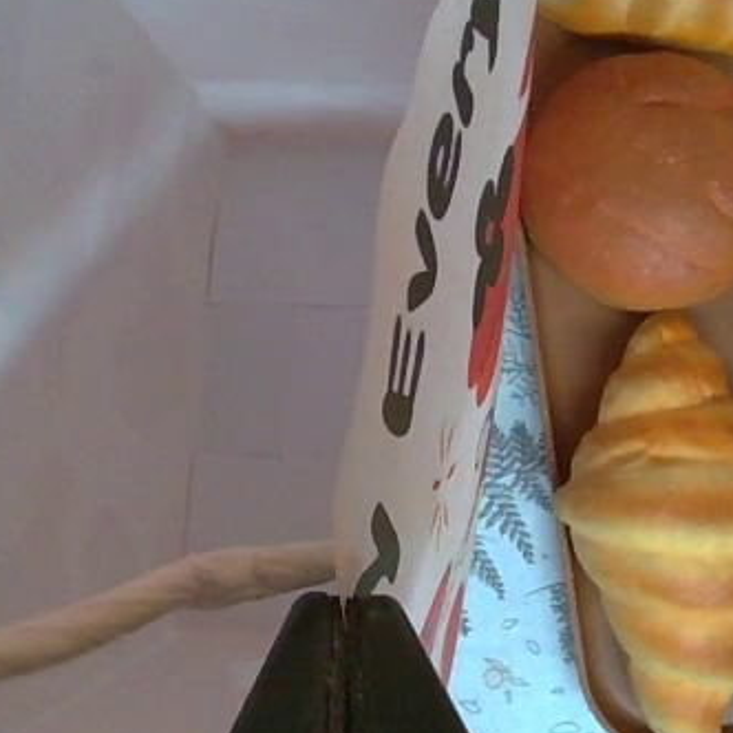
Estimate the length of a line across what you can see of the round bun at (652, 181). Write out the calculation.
Real size ≈ 9.3 cm
Edge pixels: (652, 54), (652, 310)
Apparent size = 310 − 54 = 256 px
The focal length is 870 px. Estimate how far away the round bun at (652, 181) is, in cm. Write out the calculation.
Distance from the camera = focal length × real size ÷ apparent size = 870 × 9.3 ÷ 256 = 31.6 cm
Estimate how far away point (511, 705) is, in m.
0.330
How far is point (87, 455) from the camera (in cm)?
27.1
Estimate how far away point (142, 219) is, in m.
0.292
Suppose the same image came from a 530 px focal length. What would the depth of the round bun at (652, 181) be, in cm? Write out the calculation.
Distance from the camera = focal length × real size ÷ apparent size = 530 × 9.3 ÷ 256 = 19.3 cm
